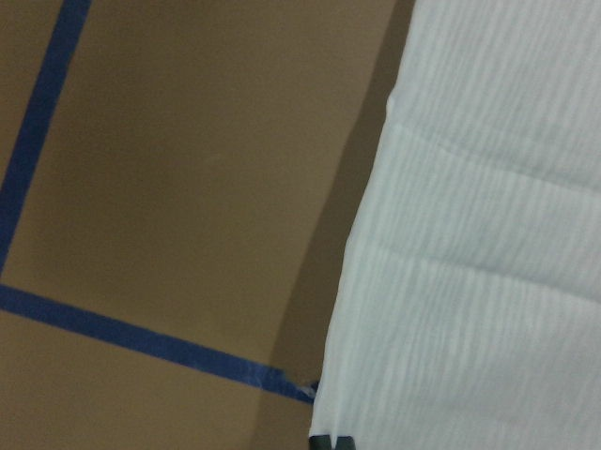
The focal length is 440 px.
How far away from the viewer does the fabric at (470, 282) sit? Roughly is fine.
0.18 meters
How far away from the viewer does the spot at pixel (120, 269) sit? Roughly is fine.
0.17 meters
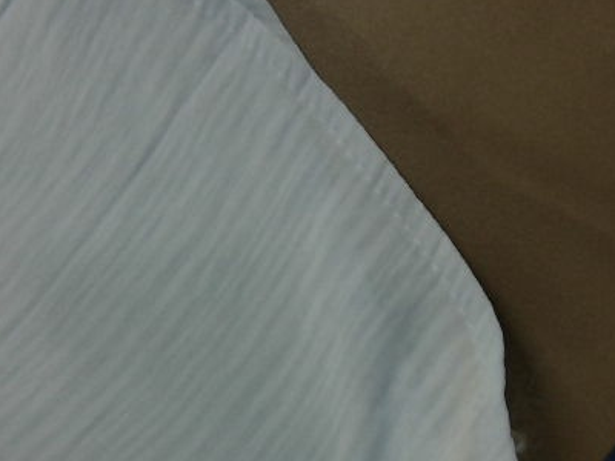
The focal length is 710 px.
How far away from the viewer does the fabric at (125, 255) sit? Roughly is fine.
0.19 meters
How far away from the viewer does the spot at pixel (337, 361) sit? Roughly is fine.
0.18 meters
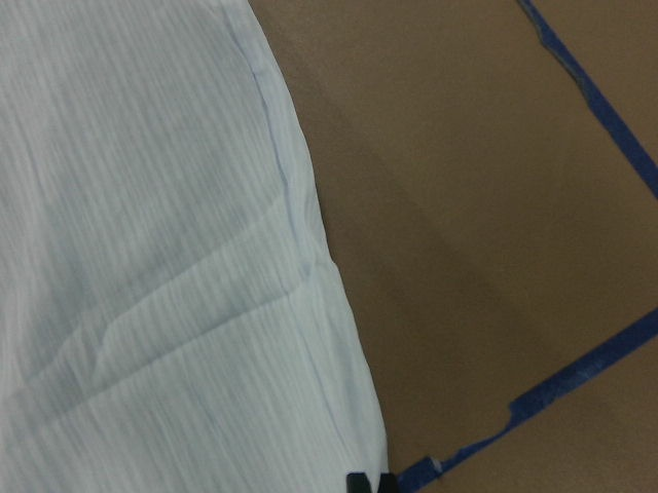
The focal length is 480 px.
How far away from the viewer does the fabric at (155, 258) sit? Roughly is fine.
0.23 meters
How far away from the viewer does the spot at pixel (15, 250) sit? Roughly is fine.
0.23 meters
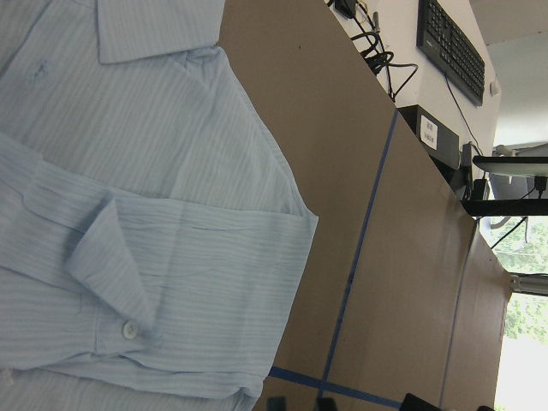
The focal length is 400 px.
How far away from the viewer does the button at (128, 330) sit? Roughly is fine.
0.28 meters
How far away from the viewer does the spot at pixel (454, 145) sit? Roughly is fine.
0.89 meters
